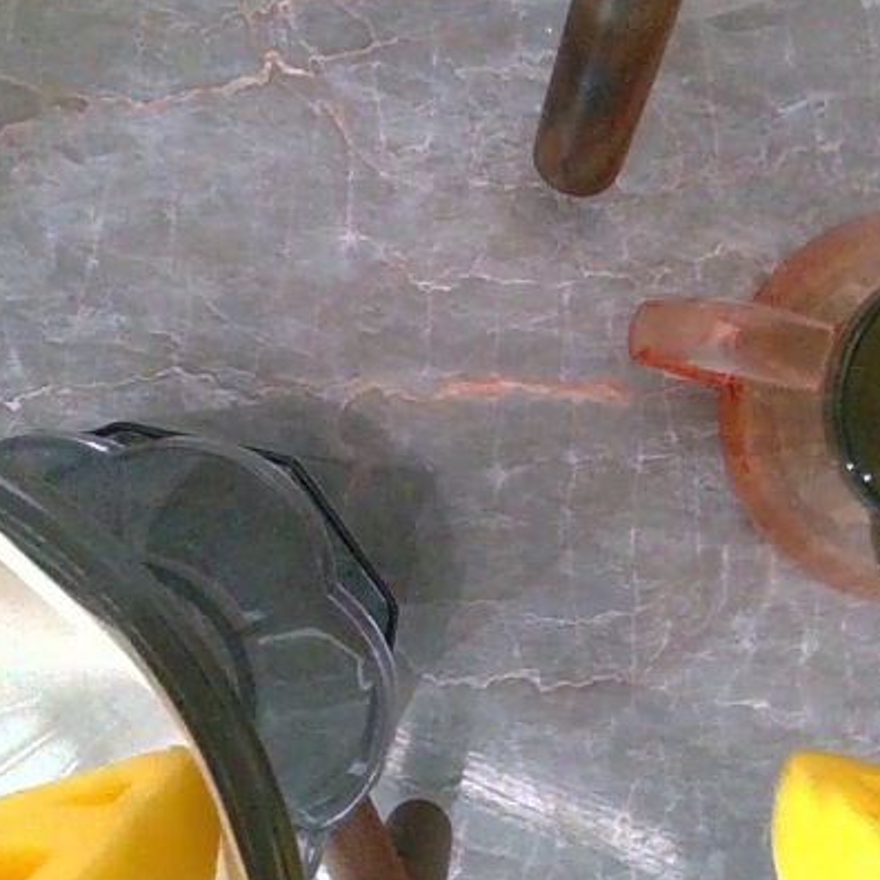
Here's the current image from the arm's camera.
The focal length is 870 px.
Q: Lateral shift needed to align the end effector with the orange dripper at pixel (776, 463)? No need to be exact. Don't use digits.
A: Right by seventy-five millimetres.
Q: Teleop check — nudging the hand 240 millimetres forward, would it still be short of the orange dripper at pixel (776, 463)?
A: No.
